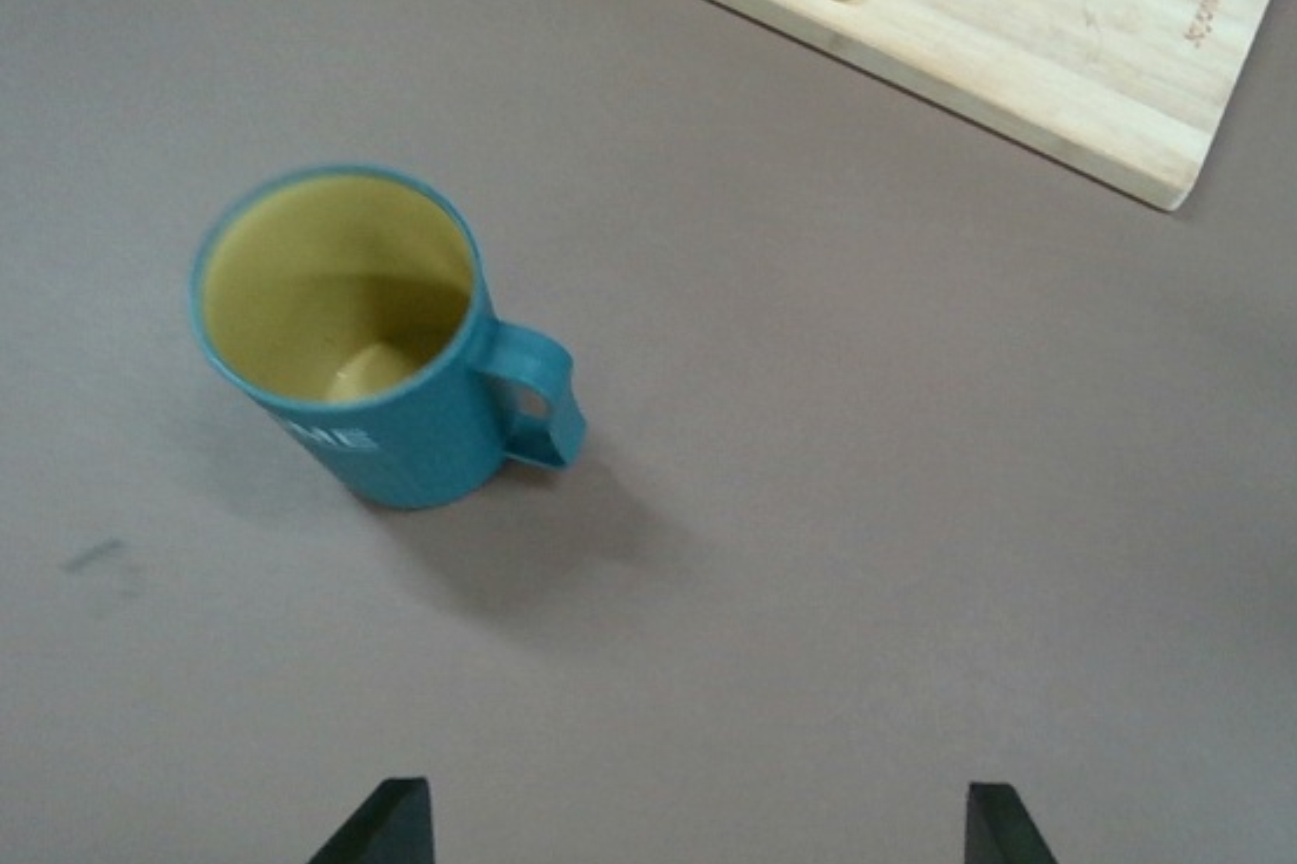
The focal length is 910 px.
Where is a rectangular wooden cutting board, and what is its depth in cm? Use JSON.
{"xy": [1089, 38], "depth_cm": 42.9}
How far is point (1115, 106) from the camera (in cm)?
41.6
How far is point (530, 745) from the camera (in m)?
0.315
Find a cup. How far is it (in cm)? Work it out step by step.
Location: (340, 296)
Opposite edges: (258, 190), (484, 479)
Span in pixels = sqrt((484 - 258)^2 + (479 - 190)^2) = 367 px
True span ≈ 11.7 cm
Depth = focal length * true span / span in pixels = 910 * 11.7 / 367 = 29.0 cm
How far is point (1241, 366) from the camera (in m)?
0.395
